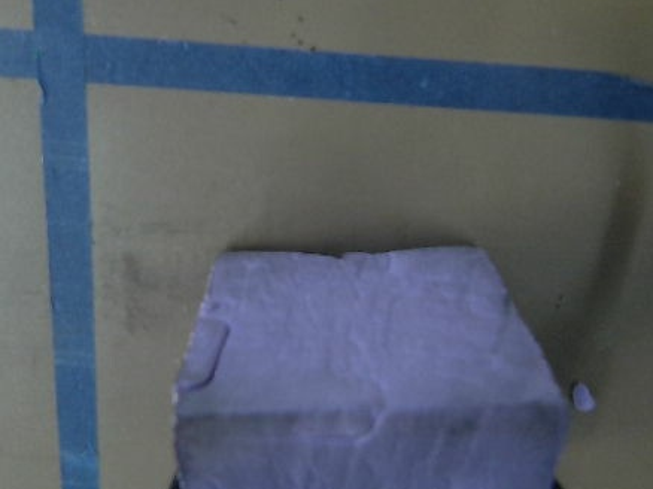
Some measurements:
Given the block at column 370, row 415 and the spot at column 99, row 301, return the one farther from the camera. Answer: the spot at column 99, row 301
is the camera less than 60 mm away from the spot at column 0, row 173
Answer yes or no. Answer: no
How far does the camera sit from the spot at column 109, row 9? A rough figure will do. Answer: 137 mm
